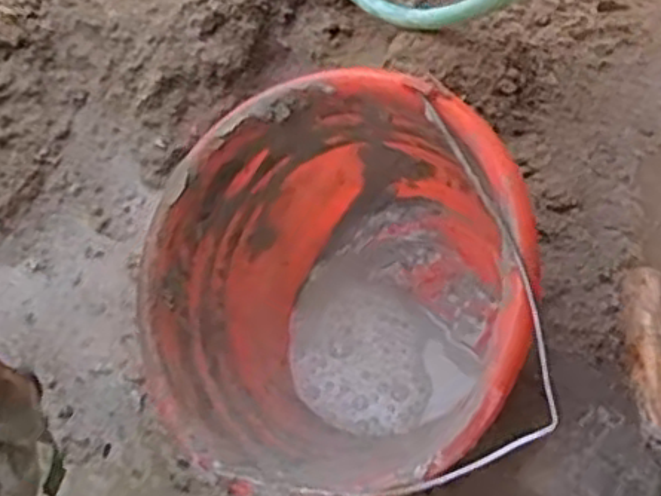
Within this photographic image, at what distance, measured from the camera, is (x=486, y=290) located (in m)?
0.609

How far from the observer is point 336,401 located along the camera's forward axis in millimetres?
602

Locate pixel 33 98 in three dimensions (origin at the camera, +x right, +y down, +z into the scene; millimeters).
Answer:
(-272, -140, 824)

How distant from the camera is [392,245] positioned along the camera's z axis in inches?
25.32

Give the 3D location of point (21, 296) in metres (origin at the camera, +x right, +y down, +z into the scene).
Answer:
(-0.265, 0.040, 0.779)

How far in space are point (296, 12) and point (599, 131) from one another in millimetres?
307

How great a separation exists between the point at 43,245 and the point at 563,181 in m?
0.460

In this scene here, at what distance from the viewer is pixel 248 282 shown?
603mm

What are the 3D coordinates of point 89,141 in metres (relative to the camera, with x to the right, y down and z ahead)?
(-0.223, -0.101, 0.831)

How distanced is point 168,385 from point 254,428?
0.209 feet

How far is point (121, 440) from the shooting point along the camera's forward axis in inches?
27.67

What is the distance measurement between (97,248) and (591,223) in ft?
1.414

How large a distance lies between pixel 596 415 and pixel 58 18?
620 millimetres

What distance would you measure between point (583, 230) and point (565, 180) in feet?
0.151

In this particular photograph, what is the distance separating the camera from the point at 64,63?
2.771 feet

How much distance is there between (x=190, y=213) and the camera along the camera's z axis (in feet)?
1.810

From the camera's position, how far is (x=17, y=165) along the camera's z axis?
0.803 m

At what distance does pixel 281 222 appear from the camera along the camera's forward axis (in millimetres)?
611
